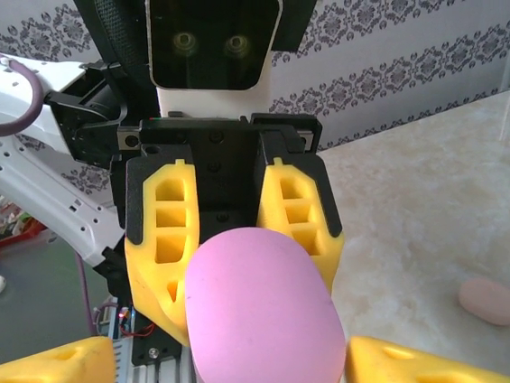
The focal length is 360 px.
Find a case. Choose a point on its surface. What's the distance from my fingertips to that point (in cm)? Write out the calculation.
Where the fingertips would meet: pixel (230, 354), depth ~ 9.3 cm
Case: pixel (264, 334), depth ~ 8.6 cm
Ahead = object depth - fingertip depth = 8.6 - 9.3 = -0.7 cm
Right of the fingertips ~ 0.8 cm
Down from the fingertips ~ -0.8 cm
Total distance = sqrt(ahead**2 + right**2 + down**2) = sqrt((-0.7)**2 + 0.8**2 + (-0.8)**2) = 1.3 cm
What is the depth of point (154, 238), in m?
0.121
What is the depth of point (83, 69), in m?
0.276
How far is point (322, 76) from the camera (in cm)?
68.3
